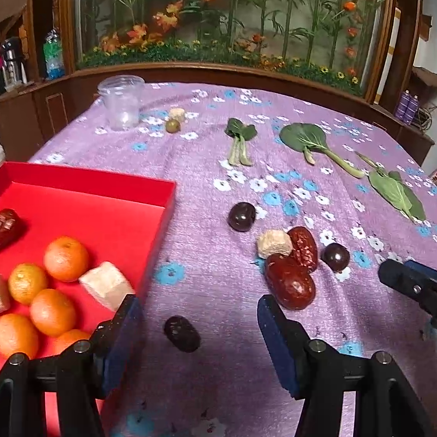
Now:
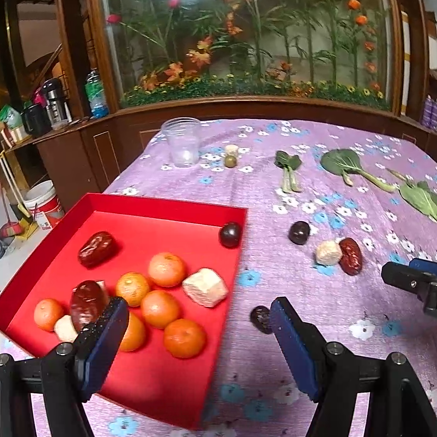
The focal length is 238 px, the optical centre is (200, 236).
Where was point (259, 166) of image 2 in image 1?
[205, 133]
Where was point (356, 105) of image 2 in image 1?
[328, 86]
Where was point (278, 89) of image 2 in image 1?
[245, 60]
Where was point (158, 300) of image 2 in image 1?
[47, 303]
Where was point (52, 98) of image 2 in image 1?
[10, 59]
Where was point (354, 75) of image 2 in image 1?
[331, 57]
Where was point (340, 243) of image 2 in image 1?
[289, 233]
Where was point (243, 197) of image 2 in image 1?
[179, 167]
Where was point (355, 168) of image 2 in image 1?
[320, 146]
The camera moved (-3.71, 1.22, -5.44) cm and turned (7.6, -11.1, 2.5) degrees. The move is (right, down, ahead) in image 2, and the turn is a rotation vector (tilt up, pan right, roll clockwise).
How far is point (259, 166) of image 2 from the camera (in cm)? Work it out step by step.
Same point in image 1: (205, 133)
Lens distortion: too large to triangulate
Estimated depth ≈ 42.2 cm
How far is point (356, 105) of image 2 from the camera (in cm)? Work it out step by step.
Same point in image 1: (328, 86)
Lens distortion: too large to triangulate
Estimated depth ≈ 103.0 cm
